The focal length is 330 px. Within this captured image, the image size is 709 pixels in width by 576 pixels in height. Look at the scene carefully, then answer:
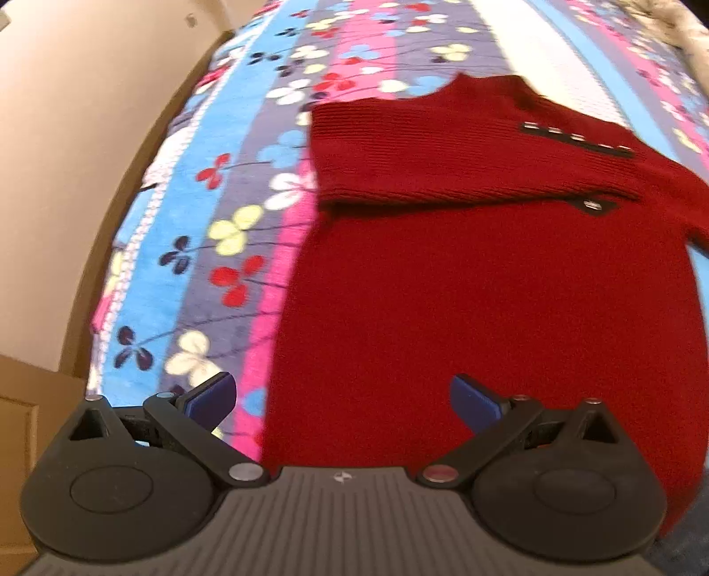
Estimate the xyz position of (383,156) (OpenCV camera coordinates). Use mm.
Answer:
(42, -154, 337)

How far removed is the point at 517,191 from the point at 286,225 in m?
0.252

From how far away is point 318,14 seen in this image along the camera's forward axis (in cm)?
59.9

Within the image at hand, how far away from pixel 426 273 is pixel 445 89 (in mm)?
274

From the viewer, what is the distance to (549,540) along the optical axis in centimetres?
3.5

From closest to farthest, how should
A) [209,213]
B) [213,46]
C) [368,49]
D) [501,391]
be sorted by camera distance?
[501,391], [209,213], [368,49], [213,46]

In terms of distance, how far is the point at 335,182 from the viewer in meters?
0.323

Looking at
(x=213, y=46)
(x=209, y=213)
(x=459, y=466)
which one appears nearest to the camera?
(x=459, y=466)

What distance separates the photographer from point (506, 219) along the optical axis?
0.980 feet

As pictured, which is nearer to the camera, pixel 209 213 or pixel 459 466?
pixel 459 466

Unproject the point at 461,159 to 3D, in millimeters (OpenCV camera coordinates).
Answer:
(128, -150, 322)

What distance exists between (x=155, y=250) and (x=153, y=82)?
56.69 inches

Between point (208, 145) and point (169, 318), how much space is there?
0.906 ft

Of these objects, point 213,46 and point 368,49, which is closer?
point 368,49

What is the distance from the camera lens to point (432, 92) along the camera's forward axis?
1.233ft

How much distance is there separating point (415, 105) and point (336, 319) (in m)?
0.293

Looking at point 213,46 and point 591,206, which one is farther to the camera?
point 213,46

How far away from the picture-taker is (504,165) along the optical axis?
31.1cm

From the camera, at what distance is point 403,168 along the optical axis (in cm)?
32.6

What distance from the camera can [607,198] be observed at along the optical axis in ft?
0.940

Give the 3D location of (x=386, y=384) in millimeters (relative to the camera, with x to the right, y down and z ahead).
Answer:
(34, 72, 264)

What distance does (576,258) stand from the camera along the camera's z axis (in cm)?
27.1

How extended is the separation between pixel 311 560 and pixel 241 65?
735 mm
